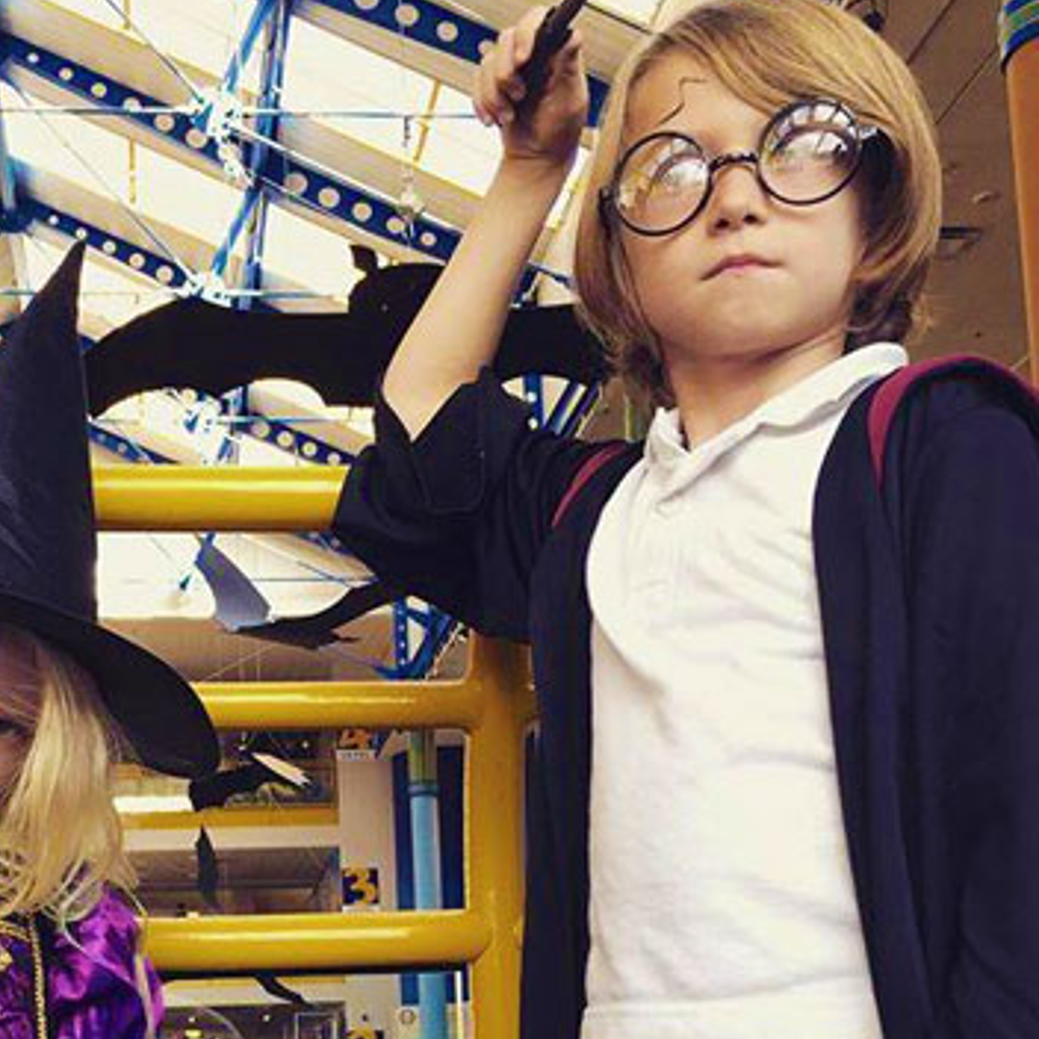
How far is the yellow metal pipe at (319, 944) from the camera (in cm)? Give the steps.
Endpoints: (147, 949), (489, 940)
True size ~ 26.3 cm
Size in the image = sqrt((489 - 147)**2 + (949 - 940)**2) = 342 px
Focal length ~ 1790 px
Distance = focal length * true size / size in the image = 1790 * 26.3 / 342 = 137.7 cm
